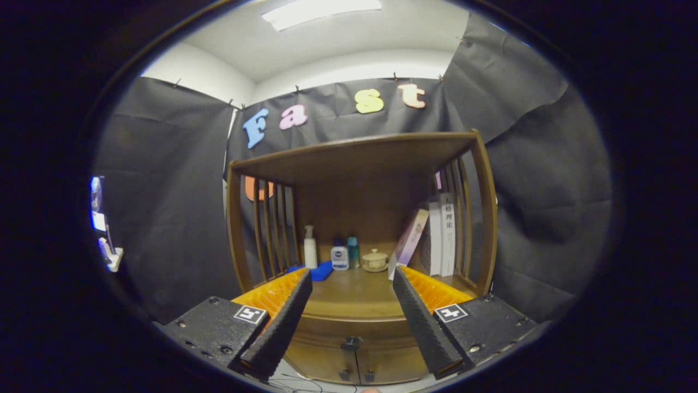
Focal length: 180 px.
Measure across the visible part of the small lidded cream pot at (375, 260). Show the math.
True size ≈ 8.6 cm
Edges: (360, 260), (387, 260)
Size in the image = 387 − 360 = 27 px
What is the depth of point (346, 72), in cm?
148.2
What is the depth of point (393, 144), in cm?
32.4
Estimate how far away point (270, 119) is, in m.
1.126
